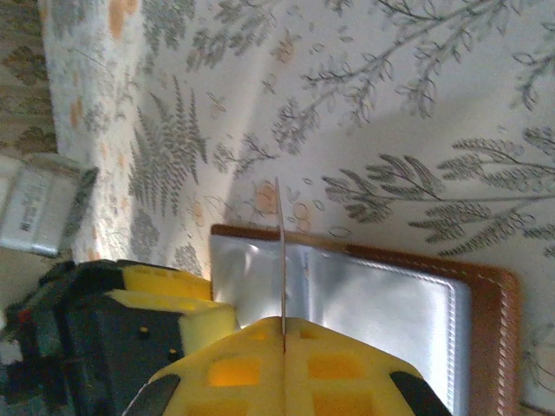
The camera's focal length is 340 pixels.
The actual distance between pixel (440,113) and the card holder located at (381,303) is close to 6.8 centimeters.
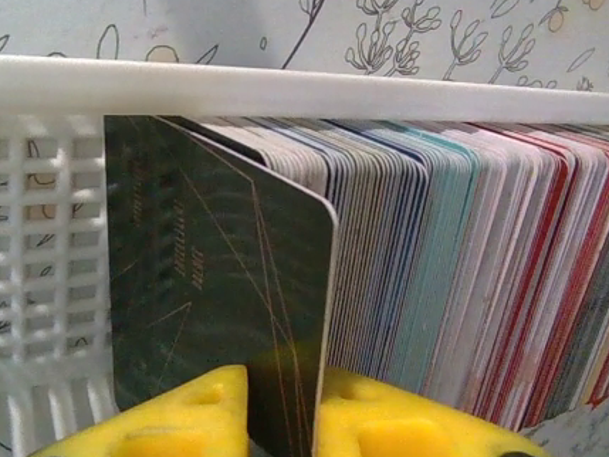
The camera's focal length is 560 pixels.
The actual distance between pixel (152,27) and the credit cards located at (497,254) is close to 8.7 centimeters.
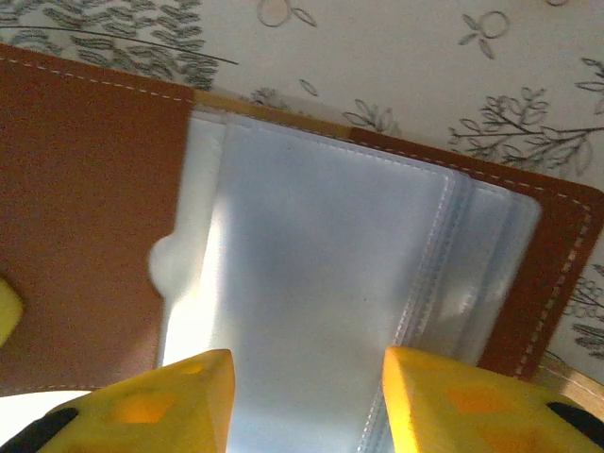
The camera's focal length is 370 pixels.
The actual distance between the card holder located at (94,217) and pixel (2,107) is close to 3.5 centimeters.
